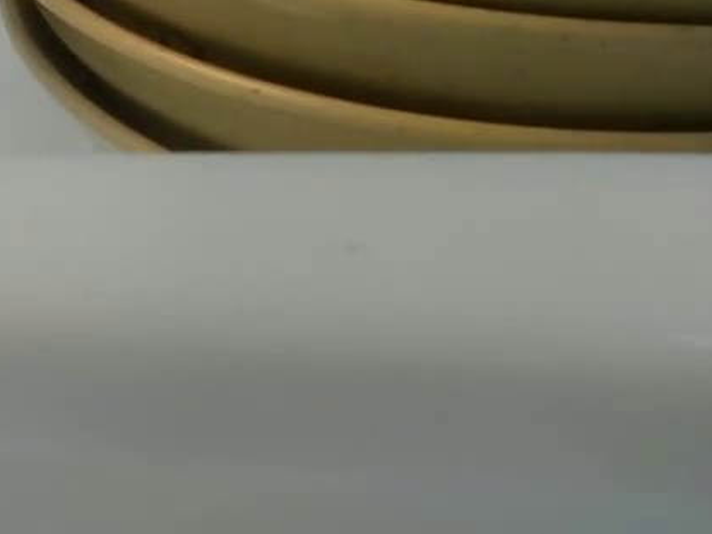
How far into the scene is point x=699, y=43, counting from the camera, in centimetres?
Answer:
Maybe 21 cm.
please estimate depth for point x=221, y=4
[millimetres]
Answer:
Point x=221, y=4 sits about 224 mm away.
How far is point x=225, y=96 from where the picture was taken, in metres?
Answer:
0.23 m from the camera.
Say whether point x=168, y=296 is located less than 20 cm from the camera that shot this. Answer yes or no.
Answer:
Yes.
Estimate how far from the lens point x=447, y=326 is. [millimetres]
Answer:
It's about 122 mm away.
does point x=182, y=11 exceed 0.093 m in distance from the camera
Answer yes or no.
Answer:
Yes.
